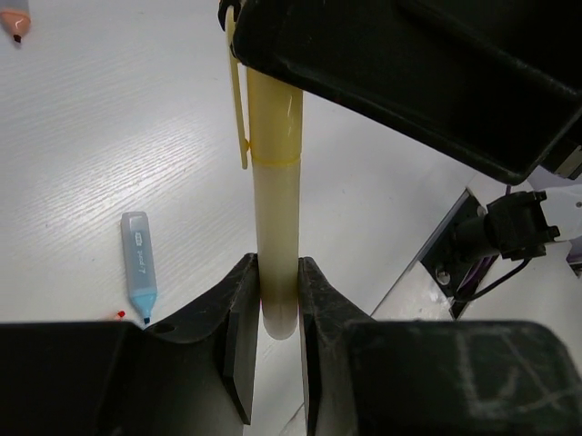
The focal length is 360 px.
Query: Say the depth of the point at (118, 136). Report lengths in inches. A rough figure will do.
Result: ~14 inches
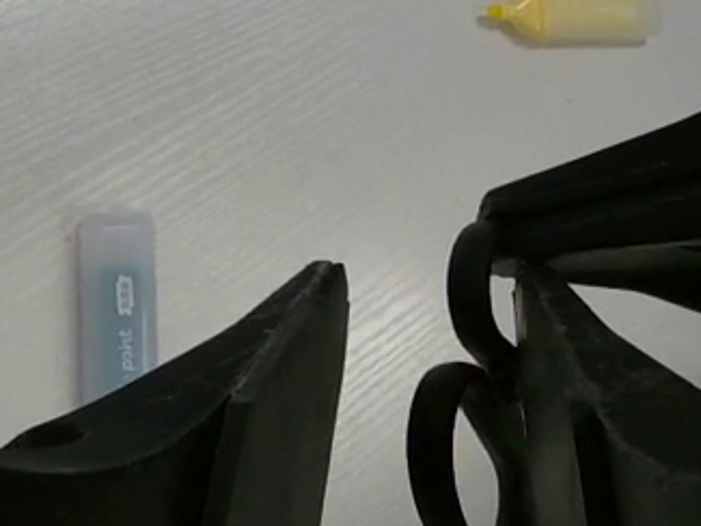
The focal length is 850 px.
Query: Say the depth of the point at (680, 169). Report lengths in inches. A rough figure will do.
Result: ~5 inches
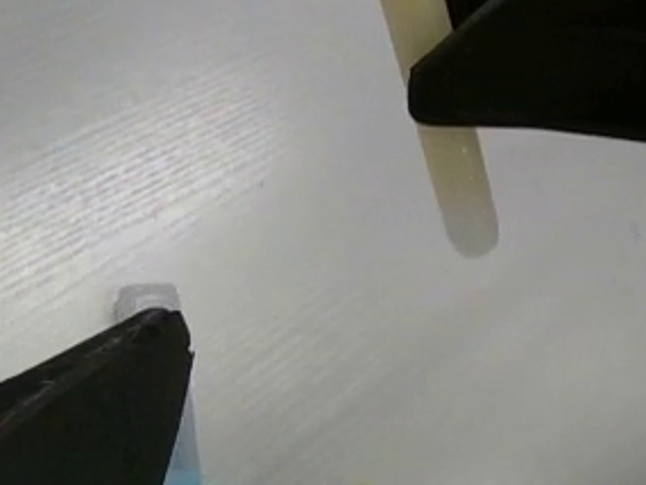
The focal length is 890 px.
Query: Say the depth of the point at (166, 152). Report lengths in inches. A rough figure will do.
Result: ~15 inches
